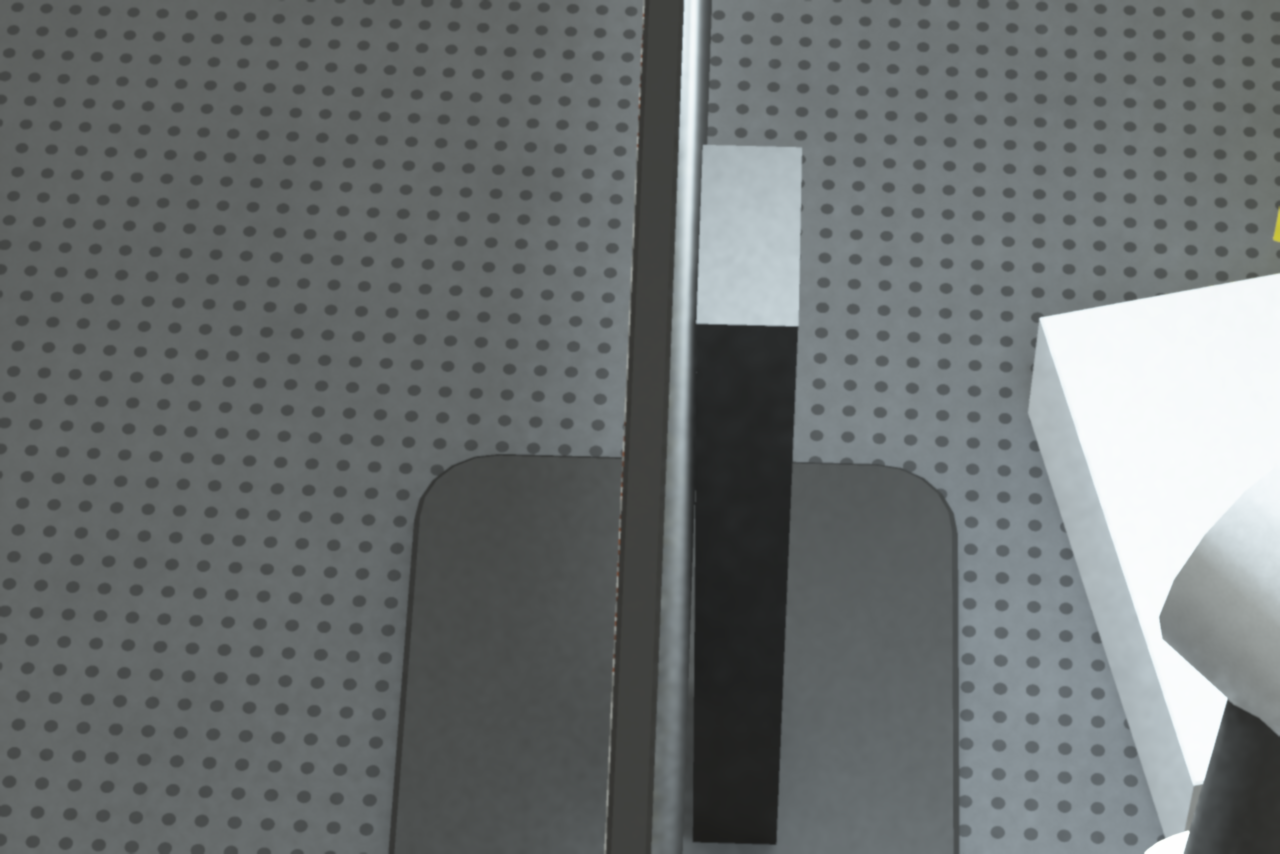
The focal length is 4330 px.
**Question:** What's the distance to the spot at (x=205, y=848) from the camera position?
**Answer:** 1.30 m

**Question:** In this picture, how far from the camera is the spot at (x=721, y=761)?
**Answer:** 1.25 m

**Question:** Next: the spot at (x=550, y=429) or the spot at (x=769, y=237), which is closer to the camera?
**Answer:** the spot at (x=769, y=237)

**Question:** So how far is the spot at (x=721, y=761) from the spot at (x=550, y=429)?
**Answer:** 0.17 m

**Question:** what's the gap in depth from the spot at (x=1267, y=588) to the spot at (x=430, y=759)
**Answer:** 0.37 m

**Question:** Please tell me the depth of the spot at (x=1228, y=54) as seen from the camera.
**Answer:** 1.46 m

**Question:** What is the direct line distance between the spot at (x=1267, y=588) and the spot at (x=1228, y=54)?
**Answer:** 0.56 m

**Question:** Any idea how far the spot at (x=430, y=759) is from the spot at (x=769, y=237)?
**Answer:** 0.29 m

